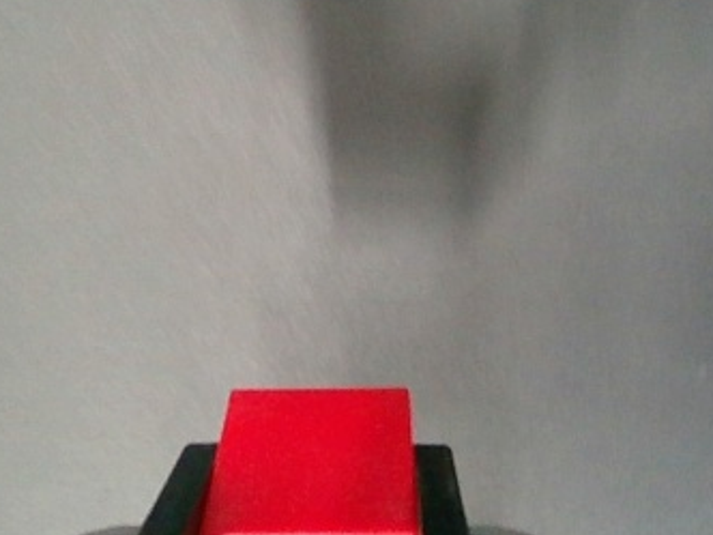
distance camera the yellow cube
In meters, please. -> Not in this picture
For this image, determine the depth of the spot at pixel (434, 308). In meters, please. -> 0.22 meters
